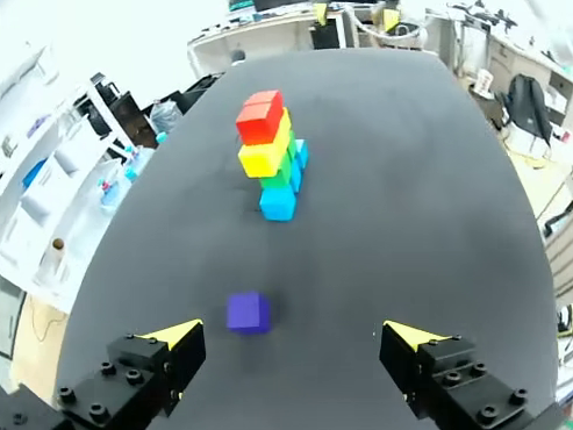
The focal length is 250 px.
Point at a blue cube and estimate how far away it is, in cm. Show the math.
Location: (278, 200)
Opposite edges: (277, 187), (277, 221)
Size in the image = 221 - 187 = 34 px
Physical size ≈ 3.8 cm
Depth = focal length × physical size / size in the image = 250 × 3.8 / 34 = 27.9 cm
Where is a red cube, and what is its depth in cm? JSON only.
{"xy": [258, 120], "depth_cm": 20.0}
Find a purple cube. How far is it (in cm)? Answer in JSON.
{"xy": [248, 312], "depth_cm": 20.0}
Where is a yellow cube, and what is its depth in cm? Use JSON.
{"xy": [260, 160], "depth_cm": 22.2}
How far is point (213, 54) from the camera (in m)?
2.40
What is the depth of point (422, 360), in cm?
6.4
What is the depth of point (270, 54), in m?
2.59
